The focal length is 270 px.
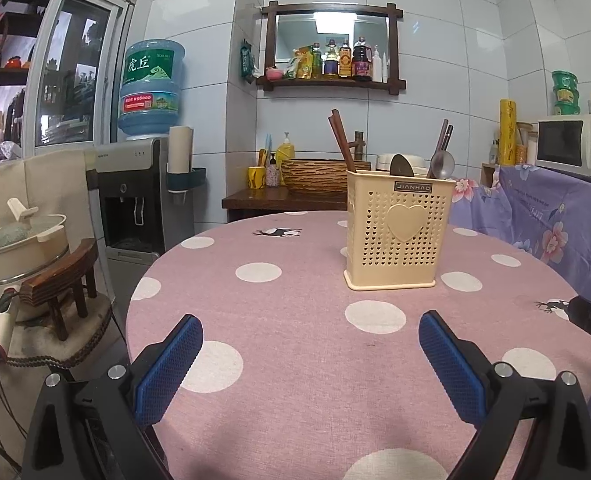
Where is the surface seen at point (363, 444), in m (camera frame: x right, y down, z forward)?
(0.044, 0.141, 0.141)

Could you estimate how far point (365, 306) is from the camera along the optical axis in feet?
1.034

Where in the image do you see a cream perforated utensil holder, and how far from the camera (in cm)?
[394,230], 32.5 cm

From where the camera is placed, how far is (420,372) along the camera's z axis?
0.666ft

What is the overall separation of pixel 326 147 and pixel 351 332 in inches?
48.31

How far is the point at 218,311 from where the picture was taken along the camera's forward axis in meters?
0.303

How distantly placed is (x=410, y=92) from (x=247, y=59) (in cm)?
84.4

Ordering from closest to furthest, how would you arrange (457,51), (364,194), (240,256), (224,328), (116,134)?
(224,328) < (364,194) < (240,256) < (116,134) < (457,51)

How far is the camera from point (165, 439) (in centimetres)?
13.6

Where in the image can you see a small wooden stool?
[64, 289]

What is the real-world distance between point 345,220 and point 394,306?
0.413 m

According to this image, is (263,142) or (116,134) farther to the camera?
(263,142)

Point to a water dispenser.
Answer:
[134,193]

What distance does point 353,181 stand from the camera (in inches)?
12.59

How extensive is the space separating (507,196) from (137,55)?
5.529 feet

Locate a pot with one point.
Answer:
[20, 241]

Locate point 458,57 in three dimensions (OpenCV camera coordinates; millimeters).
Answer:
(901, -1034, 1044)

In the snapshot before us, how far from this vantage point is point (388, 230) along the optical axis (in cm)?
32.6

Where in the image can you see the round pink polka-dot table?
(302, 338)

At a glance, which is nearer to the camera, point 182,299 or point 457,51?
point 182,299

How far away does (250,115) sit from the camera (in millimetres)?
1260

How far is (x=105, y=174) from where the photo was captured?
0.823 metres
